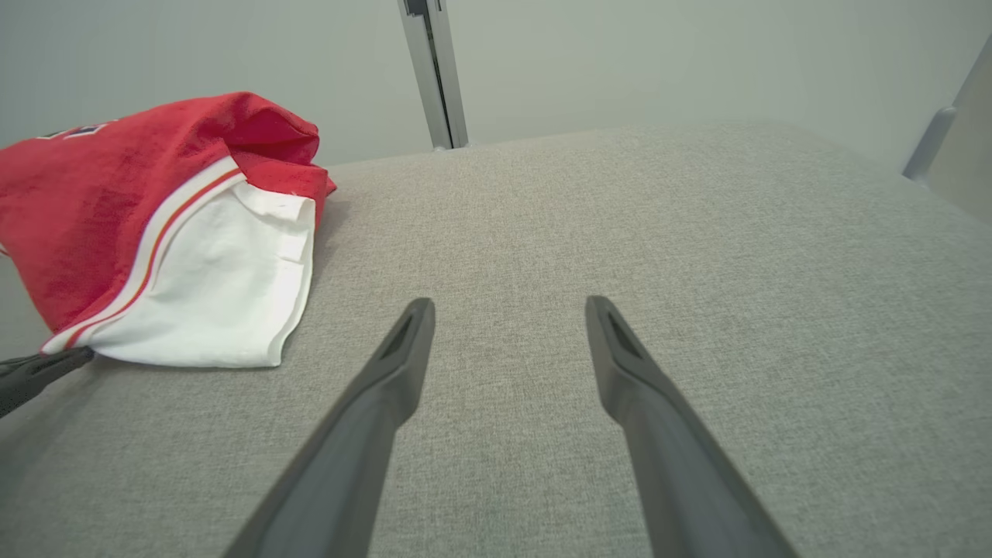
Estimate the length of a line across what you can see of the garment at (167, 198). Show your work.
Actual size ≈ 15.7 cm
Edge pixels: (167, 105), (167, 363)
Size in pixels = 363 − 105 = 258 px
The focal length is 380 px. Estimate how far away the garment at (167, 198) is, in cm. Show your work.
Distance = focal length × actual size / size in pixels = 380 × 15.7 / 258 = 23.1 cm
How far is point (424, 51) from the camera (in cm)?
67.7
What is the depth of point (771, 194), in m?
0.28
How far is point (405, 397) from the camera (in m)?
0.08
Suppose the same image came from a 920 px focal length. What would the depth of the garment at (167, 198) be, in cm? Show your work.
Distance = focal length × actual size / size in pixels = 920 × 15.7 / 258 = 56.0 cm
